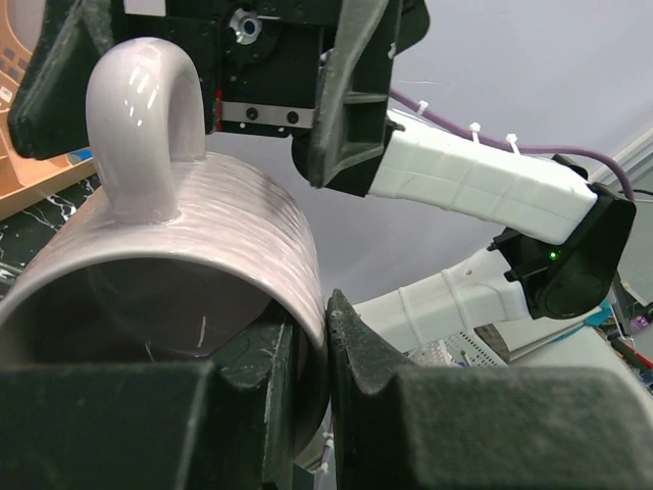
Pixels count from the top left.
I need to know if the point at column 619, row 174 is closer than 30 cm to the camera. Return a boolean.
False
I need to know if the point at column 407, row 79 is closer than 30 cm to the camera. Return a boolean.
False
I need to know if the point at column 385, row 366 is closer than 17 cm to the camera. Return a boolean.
True
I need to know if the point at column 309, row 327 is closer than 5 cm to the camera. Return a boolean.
False
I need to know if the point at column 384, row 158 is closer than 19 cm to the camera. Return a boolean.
False
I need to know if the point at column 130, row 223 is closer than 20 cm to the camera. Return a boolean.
True
